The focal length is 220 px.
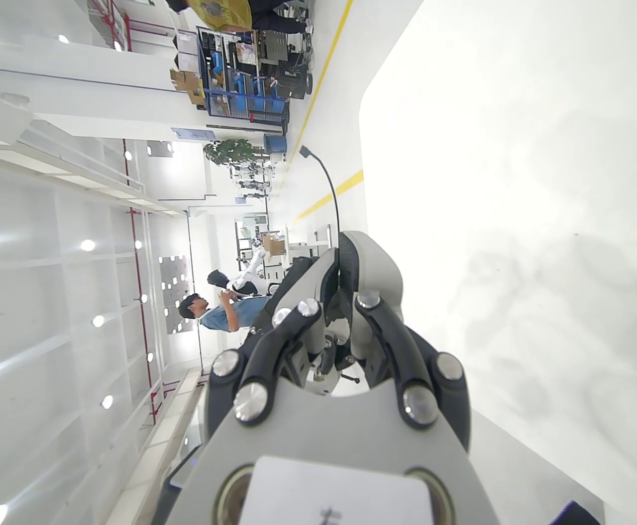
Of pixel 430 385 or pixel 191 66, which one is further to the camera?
pixel 191 66

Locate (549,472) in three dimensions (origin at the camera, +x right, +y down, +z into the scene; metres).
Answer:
(0.754, 0.806, 0.779)

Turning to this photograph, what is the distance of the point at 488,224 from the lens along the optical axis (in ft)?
0.86

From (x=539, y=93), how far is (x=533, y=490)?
136.6 cm

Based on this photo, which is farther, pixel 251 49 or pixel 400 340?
pixel 251 49

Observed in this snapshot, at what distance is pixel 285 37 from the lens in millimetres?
3009

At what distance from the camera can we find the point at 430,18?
1.040ft

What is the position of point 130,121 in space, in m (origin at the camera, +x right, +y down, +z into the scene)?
(-3.559, -2.143, 3.818)

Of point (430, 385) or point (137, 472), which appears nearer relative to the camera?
point (430, 385)

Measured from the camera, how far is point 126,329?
4885 mm

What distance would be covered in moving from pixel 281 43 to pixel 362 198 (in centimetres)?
273.2

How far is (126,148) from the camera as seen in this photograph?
558.9 centimetres

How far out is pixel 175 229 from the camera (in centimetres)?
624.1

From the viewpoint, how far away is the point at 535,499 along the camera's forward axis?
0.83 meters

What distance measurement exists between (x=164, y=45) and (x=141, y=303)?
595.3 cm

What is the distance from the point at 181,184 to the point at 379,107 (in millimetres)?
7447

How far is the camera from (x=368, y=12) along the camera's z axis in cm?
171.3
